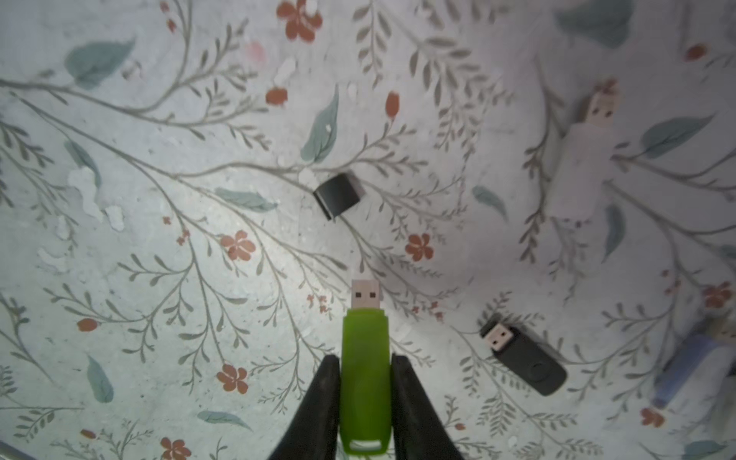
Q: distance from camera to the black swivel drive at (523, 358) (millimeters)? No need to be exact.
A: 136
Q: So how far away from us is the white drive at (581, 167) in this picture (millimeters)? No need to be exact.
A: 111
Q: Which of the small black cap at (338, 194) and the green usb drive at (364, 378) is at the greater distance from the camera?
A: small black cap
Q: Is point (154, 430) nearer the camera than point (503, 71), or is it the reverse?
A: point (503, 71)
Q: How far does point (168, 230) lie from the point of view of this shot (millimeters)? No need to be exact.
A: 123
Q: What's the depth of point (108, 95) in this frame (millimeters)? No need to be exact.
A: 108
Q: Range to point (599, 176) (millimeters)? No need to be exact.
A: 113
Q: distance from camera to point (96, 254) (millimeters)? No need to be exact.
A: 125
